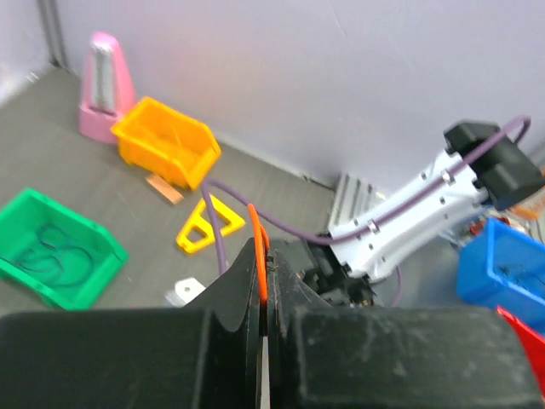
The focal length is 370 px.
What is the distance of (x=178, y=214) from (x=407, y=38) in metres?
0.512

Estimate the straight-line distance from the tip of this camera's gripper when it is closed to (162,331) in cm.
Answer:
11.7

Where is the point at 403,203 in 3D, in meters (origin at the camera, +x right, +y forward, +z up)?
(0.152, 0.427, 0.001)

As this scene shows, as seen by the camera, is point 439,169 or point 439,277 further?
point 439,277

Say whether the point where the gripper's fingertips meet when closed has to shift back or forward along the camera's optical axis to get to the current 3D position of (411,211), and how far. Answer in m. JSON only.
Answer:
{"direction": "forward", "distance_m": 0.288}

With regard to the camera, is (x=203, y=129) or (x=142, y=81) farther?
(x=142, y=81)

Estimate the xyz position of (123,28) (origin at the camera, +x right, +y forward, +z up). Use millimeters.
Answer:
(-315, 770, 370)

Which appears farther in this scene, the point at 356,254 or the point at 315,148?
the point at 315,148

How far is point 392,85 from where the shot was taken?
0.683 metres

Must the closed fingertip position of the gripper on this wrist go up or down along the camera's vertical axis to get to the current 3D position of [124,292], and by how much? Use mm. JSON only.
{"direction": "down", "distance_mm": 125}

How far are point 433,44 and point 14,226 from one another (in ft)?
2.402

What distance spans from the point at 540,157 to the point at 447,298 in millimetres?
328

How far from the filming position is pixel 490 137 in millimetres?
404

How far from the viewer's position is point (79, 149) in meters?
0.726

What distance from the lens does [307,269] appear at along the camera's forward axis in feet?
1.367

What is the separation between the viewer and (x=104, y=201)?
0.677 m

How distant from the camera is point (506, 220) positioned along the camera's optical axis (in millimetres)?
937

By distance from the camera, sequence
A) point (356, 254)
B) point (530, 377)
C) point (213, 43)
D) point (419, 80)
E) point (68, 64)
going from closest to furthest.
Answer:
1. point (530, 377)
2. point (356, 254)
3. point (419, 80)
4. point (213, 43)
5. point (68, 64)

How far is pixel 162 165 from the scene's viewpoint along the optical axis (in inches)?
27.37

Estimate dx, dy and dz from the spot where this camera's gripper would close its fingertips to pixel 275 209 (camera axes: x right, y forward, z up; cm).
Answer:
(1.0, 62.9, 0.9)

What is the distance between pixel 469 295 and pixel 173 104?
2.553 ft

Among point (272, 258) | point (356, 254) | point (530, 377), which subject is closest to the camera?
point (530, 377)

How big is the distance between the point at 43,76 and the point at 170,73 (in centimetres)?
28.1

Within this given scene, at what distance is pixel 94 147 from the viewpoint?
0.737m

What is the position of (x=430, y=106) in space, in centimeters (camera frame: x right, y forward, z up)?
(29.8, 69.0, 18.5)

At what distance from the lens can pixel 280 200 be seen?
793mm

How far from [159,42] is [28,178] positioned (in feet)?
1.226
